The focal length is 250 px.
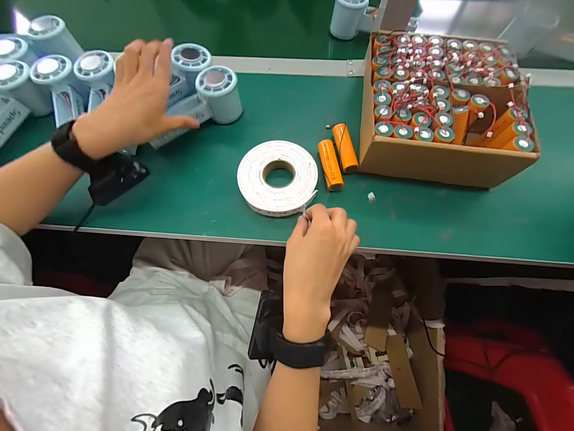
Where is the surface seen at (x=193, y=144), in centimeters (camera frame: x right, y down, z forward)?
(-14.0, -10.6, 37.2)

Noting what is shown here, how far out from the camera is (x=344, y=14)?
0.432 metres

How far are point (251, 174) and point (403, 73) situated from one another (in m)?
0.237

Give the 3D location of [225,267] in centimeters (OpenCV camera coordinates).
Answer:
(-12.7, 10.8, 51.3)

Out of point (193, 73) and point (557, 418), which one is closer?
point (193, 73)

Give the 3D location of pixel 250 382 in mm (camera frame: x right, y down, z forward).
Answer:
(-53, 242, 360)

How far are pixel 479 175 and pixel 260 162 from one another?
28.3 centimetres

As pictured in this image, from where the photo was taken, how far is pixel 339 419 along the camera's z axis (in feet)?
2.201

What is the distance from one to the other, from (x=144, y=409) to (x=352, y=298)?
0.685 m

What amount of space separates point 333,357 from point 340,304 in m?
0.158

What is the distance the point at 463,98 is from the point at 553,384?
52.2 centimetres

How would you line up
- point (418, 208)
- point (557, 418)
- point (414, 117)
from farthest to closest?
point (557, 418)
point (418, 208)
point (414, 117)

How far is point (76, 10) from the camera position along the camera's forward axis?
0.781 m

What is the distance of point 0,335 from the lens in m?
0.171

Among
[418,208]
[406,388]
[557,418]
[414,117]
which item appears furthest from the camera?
[406,388]

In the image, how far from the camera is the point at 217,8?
845 mm

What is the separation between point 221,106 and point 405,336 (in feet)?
2.638

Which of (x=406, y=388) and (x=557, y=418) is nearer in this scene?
(x=557, y=418)

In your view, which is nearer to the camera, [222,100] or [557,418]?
[222,100]

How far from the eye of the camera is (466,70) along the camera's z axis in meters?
0.319

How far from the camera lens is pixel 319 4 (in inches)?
25.88

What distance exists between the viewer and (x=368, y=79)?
33.4cm

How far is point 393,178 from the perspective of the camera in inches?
13.62
